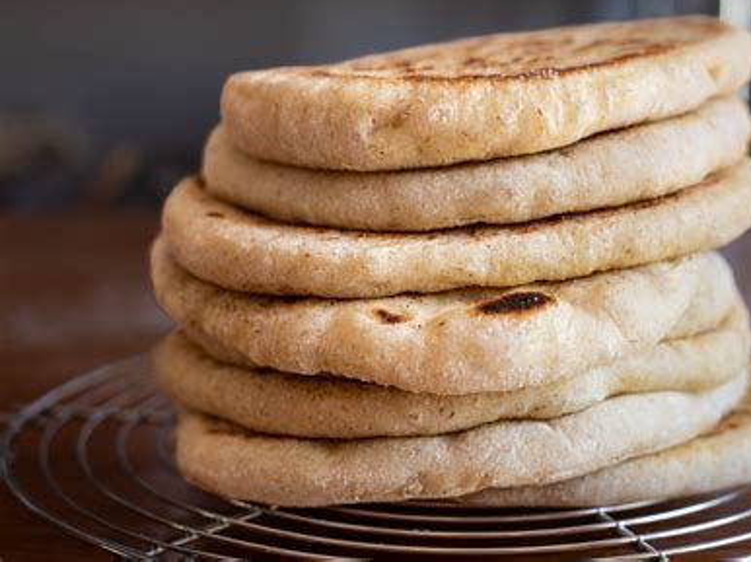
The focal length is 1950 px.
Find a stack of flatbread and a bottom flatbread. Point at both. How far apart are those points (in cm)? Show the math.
Stack of flatbread: at (473, 275), depth ~ 54.0 cm
Bottom flatbread: at (444, 454), depth ~ 54.3 cm
Offset in the image plane ~ 5.0 cm
Depth offset = 54.3 - 54.0 = 0.3 cm
Distance = sqrt(offset in the image plane**2 + depth offset**2) = sqrt(5.0**2 + 0.3**2) = 5.0 cm
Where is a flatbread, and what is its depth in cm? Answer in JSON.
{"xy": [450, 253], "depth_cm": 53.9}
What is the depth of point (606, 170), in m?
0.553
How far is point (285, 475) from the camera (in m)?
0.547
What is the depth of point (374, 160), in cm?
54.7
